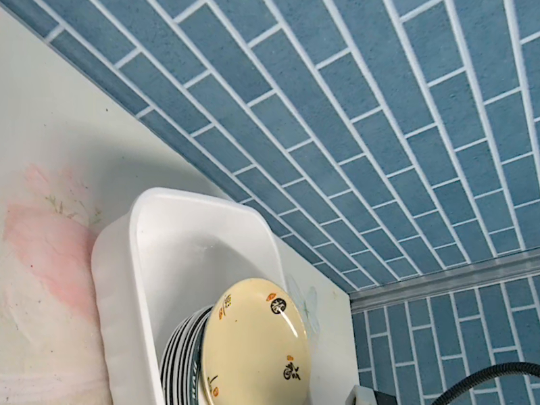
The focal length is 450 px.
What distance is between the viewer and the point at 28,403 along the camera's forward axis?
282mm

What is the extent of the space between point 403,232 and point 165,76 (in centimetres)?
48.6

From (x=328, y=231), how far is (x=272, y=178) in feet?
0.58

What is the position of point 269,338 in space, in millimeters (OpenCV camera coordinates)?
(-3, 137, 473)

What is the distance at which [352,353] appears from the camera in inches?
34.10

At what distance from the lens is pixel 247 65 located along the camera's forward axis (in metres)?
0.49

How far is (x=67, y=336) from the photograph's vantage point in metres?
0.33

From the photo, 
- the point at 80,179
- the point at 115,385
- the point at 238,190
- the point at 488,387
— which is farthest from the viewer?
the point at 488,387

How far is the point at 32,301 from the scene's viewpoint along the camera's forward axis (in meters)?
0.31

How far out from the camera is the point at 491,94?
1.855ft

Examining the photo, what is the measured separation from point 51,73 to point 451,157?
49.6 centimetres

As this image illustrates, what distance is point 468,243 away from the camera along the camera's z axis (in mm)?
853

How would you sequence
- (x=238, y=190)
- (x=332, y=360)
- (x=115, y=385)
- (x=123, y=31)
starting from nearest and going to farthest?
(x=115, y=385) < (x=123, y=31) < (x=238, y=190) < (x=332, y=360)

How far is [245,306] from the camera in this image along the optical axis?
0.45 m

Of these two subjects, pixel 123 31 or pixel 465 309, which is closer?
pixel 123 31

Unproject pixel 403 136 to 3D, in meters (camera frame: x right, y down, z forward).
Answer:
(0.152, -0.066, 0.605)

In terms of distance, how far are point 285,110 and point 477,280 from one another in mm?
569

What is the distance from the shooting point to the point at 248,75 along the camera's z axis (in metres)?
0.50

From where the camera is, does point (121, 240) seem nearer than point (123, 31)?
Yes

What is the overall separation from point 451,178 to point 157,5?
0.45 m

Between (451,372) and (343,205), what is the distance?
39.1 cm

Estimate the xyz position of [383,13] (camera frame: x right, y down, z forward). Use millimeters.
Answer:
(95, -153, 466)

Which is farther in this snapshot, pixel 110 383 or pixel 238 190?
pixel 238 190
